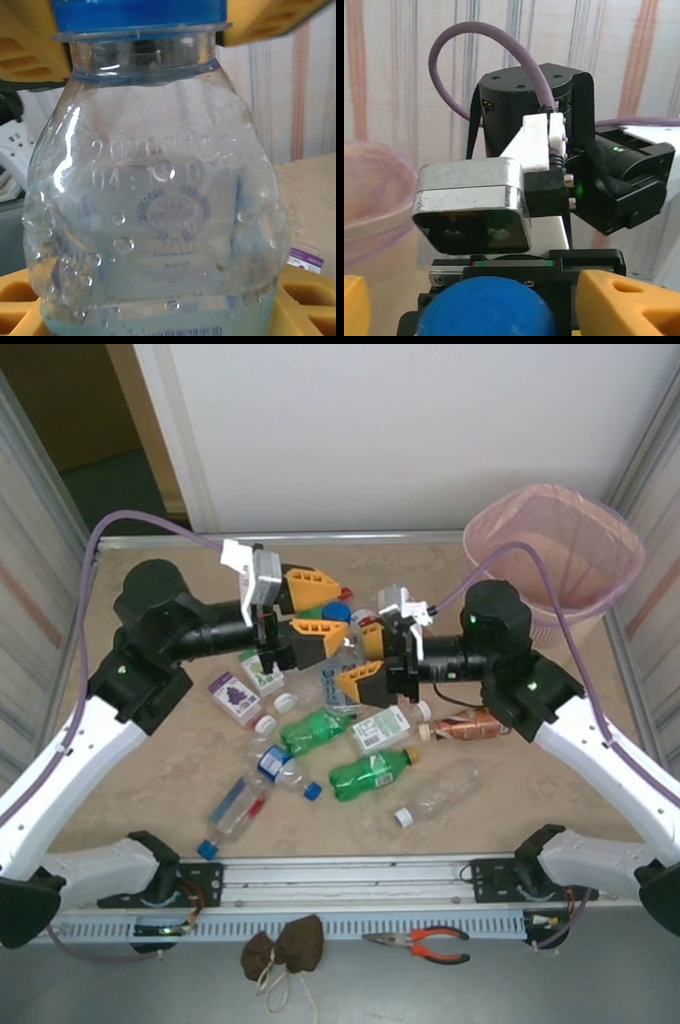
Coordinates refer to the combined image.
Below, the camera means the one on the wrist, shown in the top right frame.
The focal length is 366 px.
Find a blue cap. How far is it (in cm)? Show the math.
Location: (484, 330)
Edges: (418, 328), (555, 328)
Apparent span = 555 - 418 = 137 px
Actual span ≈ 3.4 cm
Distance from the camera = focal length * actual span / apparent span = 366 * 3.4 / 137 = 9.1 cm
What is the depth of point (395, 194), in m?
0.56
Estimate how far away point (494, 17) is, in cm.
65.5
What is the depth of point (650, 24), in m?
0.62
